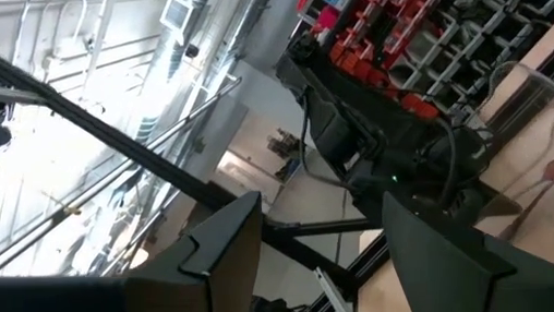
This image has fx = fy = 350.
Question: Taking depth into account, what's the distance between the surface at (383, 267) and the surface at (88, 174)?
Answer: About 4.19 m.

Question: Could you estimate how far the surface at (1, 45) is from the camera?
Answer: About 2.44 m.

Question: Which one is farther, camera-wise: the surface at (362, 253) or the surface at (122, 36)?
Answer: The surface at (122, 36).

Question: Check whether the distance from the camera to the surface at (383, 267) exceeds 0.5 m. True or false?
Answer: True.

Question: Less than 10 m between the lens and the surface at (252, 105)? True or false?
Answer: True.

Question: How much distance lies between the surface at (366, 32) and the surface at (362, 253), point to point?
Answer: About 1.69 m.

Question: Which sits in front relative to the camera, the surface at (88, 174) or the surface at (366, 32)?
Answer: The surface at (366, 32).

